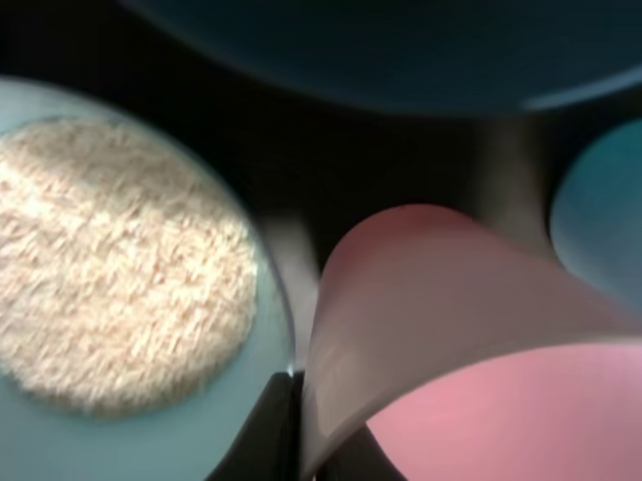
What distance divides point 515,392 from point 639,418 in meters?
0.026

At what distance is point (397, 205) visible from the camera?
139mm

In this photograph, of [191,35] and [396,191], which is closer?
[191,35]

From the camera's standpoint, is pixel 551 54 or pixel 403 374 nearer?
pixel 403 374

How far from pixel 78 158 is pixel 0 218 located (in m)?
0.029

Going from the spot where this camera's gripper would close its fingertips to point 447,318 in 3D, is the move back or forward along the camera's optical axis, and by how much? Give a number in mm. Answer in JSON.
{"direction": "back", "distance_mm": 26}

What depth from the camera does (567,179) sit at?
5.42 inches

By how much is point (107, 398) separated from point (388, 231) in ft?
0.354

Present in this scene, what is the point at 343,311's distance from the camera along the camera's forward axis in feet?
0.296

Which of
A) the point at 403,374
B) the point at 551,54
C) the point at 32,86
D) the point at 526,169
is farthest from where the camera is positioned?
the point at 526,169

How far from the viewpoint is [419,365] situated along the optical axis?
6.1 centimetres

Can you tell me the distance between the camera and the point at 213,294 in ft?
0.443

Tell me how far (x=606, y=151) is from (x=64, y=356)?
0.178m

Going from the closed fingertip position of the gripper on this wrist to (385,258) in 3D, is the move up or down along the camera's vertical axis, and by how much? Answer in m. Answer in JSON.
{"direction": "up", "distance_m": 0.030}

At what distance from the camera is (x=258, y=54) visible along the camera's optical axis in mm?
78

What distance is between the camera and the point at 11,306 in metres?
0.129

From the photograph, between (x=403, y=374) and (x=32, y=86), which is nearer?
(x=403, y=374)

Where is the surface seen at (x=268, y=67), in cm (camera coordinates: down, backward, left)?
(-3.1, -7.6, 0.9)

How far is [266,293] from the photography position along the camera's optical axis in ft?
0.461

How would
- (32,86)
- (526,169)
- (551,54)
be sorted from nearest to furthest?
1. (551,54)
2. (32,86)
3. (526,169)

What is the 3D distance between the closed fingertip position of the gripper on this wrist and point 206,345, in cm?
5.5

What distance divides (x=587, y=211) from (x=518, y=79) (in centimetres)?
5.7

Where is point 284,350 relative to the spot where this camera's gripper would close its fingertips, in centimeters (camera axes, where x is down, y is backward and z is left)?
(0.2, -4.4, 0.7)

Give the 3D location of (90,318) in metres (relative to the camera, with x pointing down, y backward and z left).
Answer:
(0.025, -0.133, 0.073)

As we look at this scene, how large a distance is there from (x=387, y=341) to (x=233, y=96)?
0.279 ft

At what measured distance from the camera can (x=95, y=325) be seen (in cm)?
13.4

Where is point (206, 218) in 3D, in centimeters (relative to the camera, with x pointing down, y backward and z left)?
(-0.7, -13.0, 3.5)
